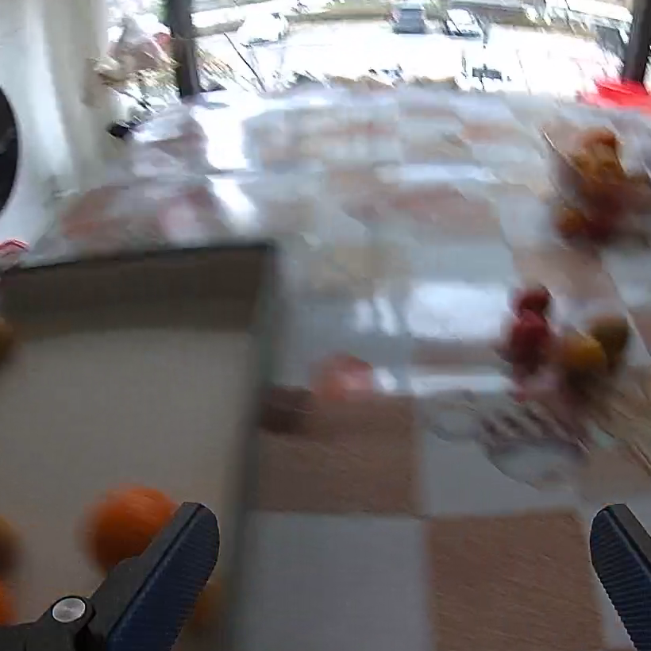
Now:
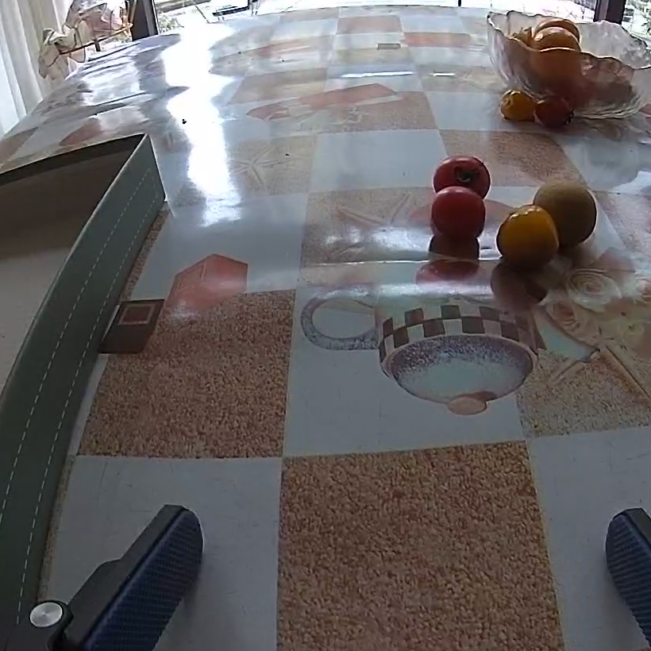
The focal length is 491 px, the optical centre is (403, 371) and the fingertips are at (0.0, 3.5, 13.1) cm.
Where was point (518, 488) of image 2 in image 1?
[574, 537]
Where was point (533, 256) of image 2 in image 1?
[585, 372]
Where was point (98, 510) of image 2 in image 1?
[288, 553]
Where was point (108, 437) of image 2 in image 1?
[282, 498]
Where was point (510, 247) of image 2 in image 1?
[571, 367]
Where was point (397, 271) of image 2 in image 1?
[487, 379]
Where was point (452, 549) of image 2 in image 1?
[534, 575]
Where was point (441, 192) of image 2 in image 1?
[520, 320]
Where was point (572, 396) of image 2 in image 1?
[608, 476]
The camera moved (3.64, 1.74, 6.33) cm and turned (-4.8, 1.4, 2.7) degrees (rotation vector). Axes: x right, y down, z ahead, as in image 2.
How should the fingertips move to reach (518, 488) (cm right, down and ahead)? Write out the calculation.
Match in image 1: (574, 537)
Lens distortion: too large to triangulate
Depth ≈ 12.2 cm
Right of the camera ≈ 3.0 cm
Down from the camera ≈ 3.0 cm
Offset = (right, down, depth) - fingertips = (3.0, 3.0, 12.2) - (0.0, 3.5, 13.1) = (3.0, -0.5, -0.9) cm
Between the fingers? maybe
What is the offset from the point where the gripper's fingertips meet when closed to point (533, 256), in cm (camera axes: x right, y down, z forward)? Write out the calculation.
Match in image 1: (585, 372)
Lens distortion: small
Without the rotation = (585, 372) rotated by (4.8, -1.4, -2.7) degrees = (571, 323)
Parallax in y = 323 - 256 = 67 px
Pixels from centre = 323 - 371 = -48 px
Depth = (focal length · move down - pixels from centre · move ahead) / parallax = (491 · 1.74 - (-48) · 6.33) / 67 = (854.34 - (-303.84)) / 67 = 1158.18 / 67 = 17.3 cm
Right of the camera ≈ 4.8 cm
Down from the camera ≈ -4.3 cm
Offset = (right, down, depth) - fingertips = (4.8, -4.3, 17.3) - (0.0, 3.5, 13.1) = (4.8, -7.8, 4.2) cm
Between the fingers? no
